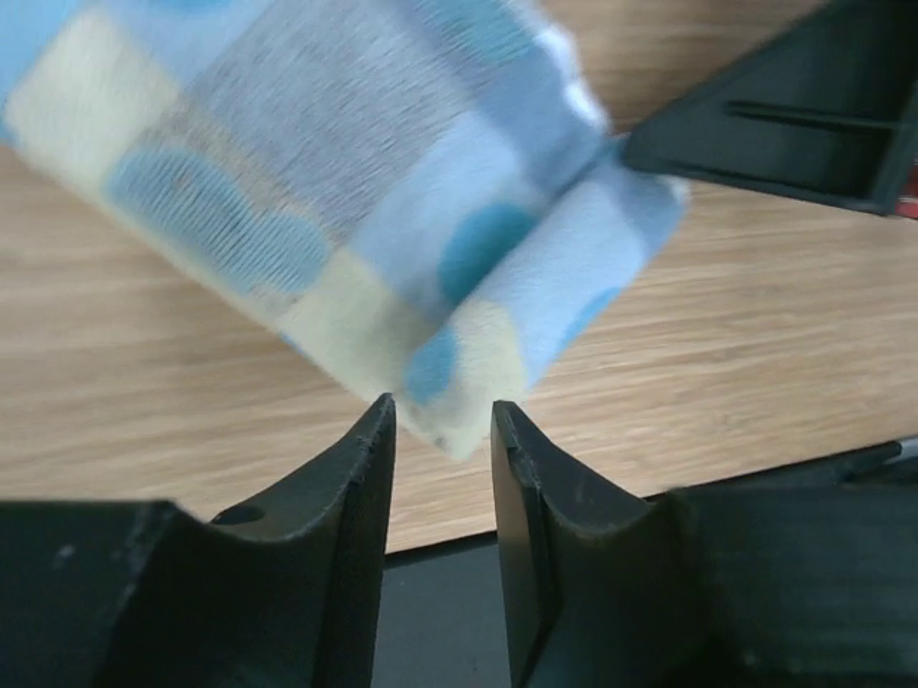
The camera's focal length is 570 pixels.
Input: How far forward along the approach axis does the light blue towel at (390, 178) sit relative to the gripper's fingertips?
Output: About 7.1cm.
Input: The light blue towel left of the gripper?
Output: Yes.
